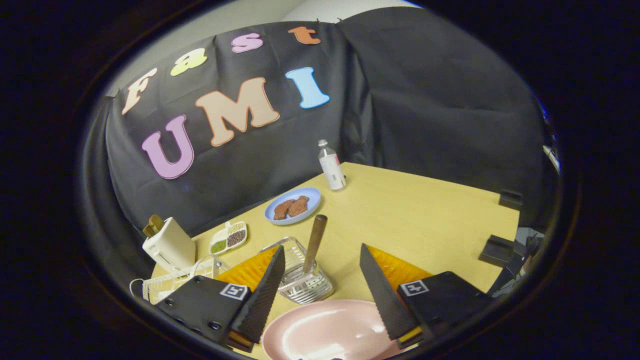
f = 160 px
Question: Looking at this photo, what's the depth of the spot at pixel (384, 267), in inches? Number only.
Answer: 3.8

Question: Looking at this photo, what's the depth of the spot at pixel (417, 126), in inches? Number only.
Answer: 31.0

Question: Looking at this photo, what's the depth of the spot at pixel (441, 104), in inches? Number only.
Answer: 23.6

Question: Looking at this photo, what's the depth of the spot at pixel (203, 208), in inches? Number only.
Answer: 27.0

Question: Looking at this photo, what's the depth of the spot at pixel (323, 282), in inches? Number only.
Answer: 7.8

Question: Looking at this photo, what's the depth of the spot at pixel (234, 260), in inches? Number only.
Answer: 14.3

